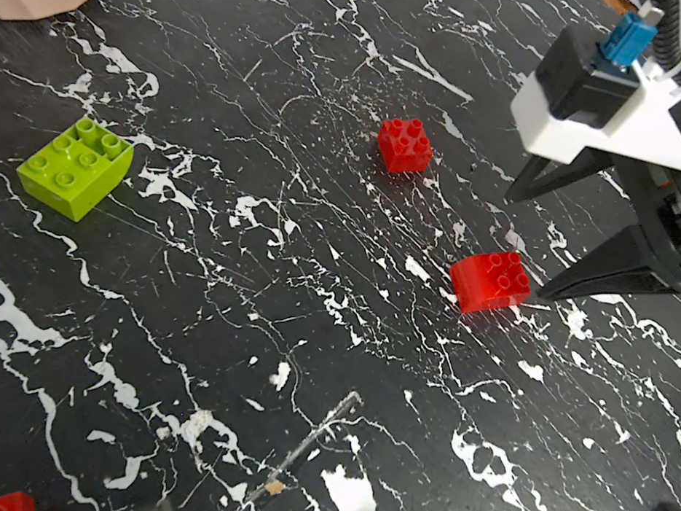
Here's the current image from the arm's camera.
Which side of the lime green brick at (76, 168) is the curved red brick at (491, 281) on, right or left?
Right
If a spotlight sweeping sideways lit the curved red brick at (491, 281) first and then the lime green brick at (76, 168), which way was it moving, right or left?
Left
